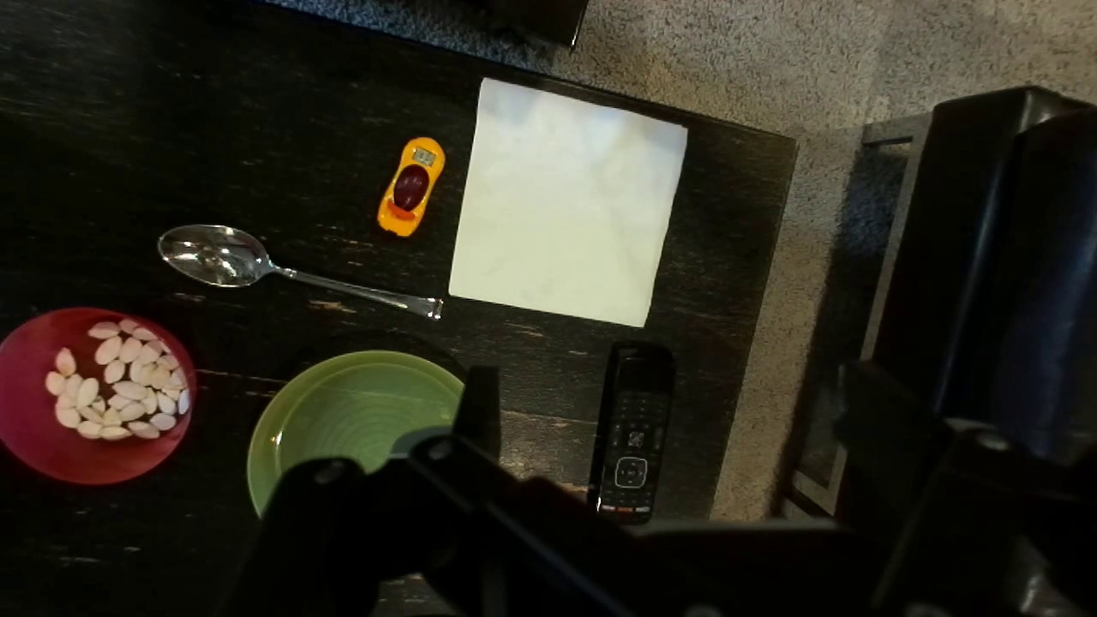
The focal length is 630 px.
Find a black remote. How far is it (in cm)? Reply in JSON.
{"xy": [635, 429], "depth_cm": 53.2}
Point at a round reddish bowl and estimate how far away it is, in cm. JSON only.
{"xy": [26, 395], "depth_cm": 43.9}
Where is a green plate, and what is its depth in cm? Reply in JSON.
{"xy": [361, 403], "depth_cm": 49.6}
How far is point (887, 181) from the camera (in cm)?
98.6
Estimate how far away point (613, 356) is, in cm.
52.8
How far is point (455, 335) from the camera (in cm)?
50.2
